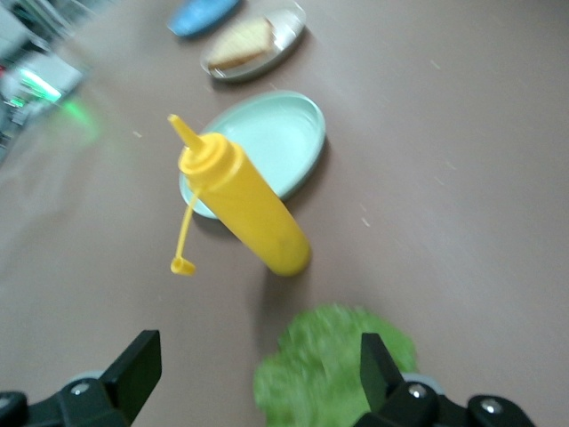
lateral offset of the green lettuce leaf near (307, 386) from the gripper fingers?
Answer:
About 1.0in to the right, I think.
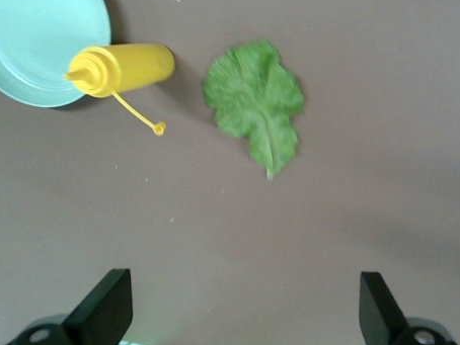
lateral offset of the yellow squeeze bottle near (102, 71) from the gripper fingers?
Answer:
About 5.6in to the left, I think.
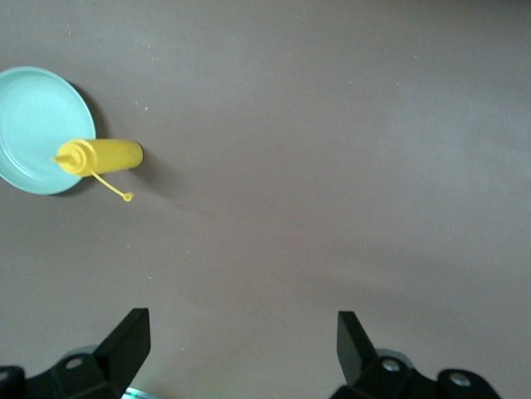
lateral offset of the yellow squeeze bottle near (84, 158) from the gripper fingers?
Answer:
About 8.4in to the left, I think.
